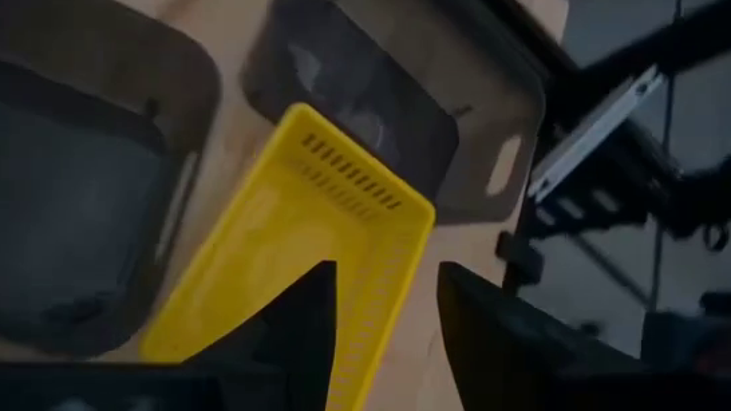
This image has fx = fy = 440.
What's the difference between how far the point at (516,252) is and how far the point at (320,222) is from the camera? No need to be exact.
Approx. 100 millimetres
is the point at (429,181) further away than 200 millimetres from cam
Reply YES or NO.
YES
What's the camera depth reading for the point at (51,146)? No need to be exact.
Approx. 232 millimetres
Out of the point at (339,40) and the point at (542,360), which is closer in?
The point at (542,360)
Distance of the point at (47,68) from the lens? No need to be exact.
Approx. 239 millimetres
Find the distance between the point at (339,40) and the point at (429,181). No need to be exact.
Approx. 147 millimetres
